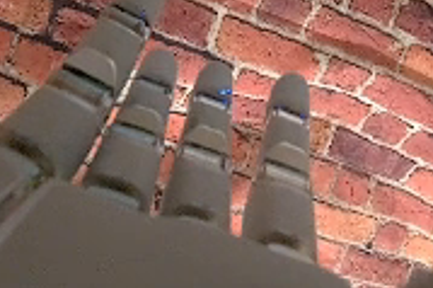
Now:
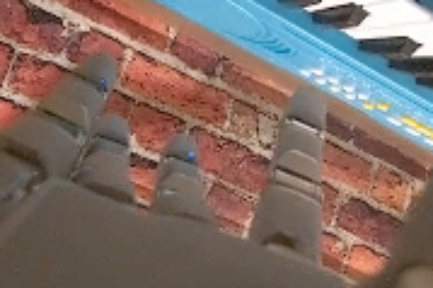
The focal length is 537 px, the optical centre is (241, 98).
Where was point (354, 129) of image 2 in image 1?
out of view
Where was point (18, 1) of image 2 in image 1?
out of view
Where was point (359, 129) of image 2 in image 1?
out of view
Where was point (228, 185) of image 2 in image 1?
out of view
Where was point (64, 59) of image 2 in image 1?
out of view
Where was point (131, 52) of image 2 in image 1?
out of view
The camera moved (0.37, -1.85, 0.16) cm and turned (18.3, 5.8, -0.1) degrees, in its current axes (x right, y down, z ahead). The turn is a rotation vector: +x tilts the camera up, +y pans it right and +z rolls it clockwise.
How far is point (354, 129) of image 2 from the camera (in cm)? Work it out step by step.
Match in image 1: out of view, so can't triangulate
Estimated depth ≈ 98.7 cm
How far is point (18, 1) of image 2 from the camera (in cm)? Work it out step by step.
Match in image 1: out of view, so can't triangulate
Estimated depth ≈ 79.7 cm
